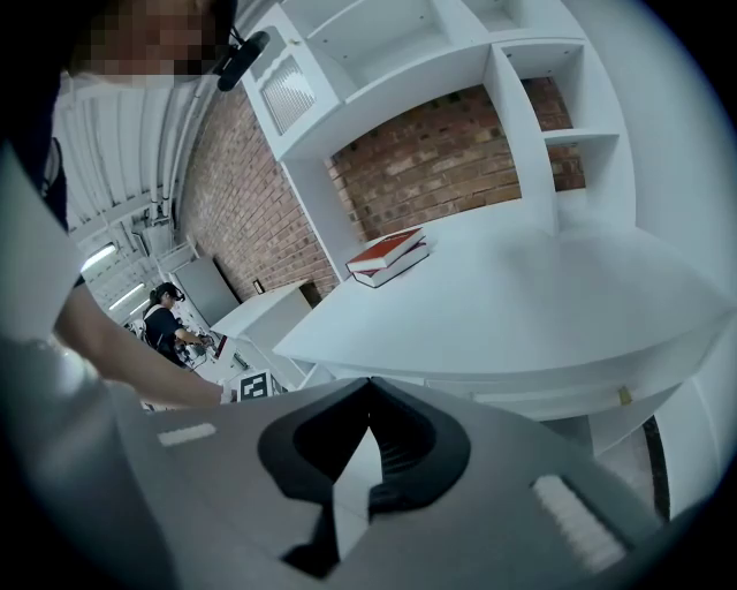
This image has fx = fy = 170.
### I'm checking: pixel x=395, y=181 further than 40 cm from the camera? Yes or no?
yes

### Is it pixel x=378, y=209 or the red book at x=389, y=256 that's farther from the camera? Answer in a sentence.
Of pixel x=378, y=209 and the red book at x=389, y=256, the more distant from the viewpoint is pixel x=378, y=209.

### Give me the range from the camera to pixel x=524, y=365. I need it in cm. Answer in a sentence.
The range from the camera to pixel x=524, y=365 is 15 cm.

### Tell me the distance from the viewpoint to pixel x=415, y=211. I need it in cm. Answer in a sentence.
Pixel x=415, y=211 sits 69 cm from the camera.

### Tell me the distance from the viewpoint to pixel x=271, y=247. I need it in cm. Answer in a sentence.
Pixel x=271, y=247 is at a depth of 120 cm.

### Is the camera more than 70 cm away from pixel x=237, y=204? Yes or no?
yes

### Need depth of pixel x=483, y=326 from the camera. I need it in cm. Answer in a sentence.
From the look of it, pixel x=483, y=326 is 22 cm from the camera.

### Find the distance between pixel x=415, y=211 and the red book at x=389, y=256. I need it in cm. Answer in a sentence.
The red book at x=389, y=256 lies at a distance from pixel x=415, y=211 of about 38 cm.

